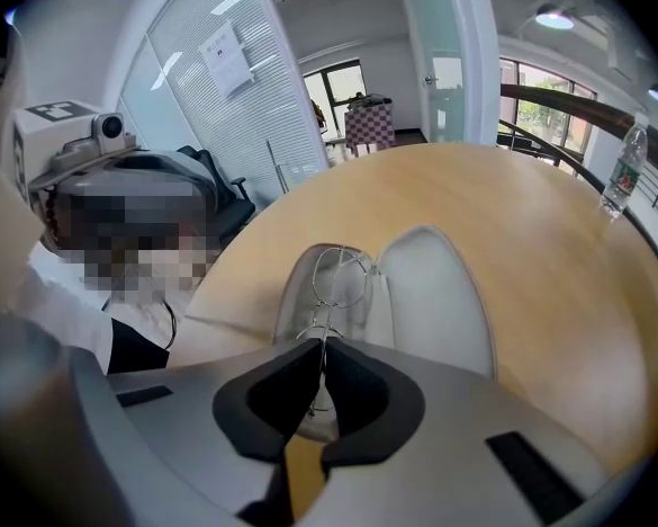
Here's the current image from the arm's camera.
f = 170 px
distance from camera to the spot at (191, 187)?
Options: 71.5cm | 15.1cm | 32.9cm | 6.9cm
6.9cm
How much distance lies between the spot at (224, 266) and the spot at (457, 123), point to point?
Options: 222.3cm | 128.6cm | 384.4cm | 664.5cm
128.6cm
How far does the camera sit from the spot at (457, 123)?
Options: 37.3cm | 115.0cm | 65.5cm
65.5cm
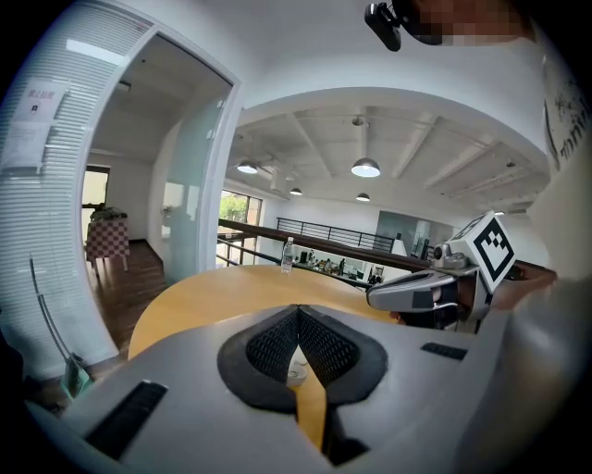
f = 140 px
distance from camera to the spot at (392, 250)?
Options: 1068.7cm | 235.3cm | 501.4cm
501.4cm
How much distance lies between the spot at (374, 152) and the spot at (232, 177), point to point?
Options: 458.1cm | 3111.4cm | 867.5cm | 1642.9cm
458.1cm
How far does the camera sit from the spot at (347, 165)?
Options: 291.3cm | 472.6cm
472.6cm
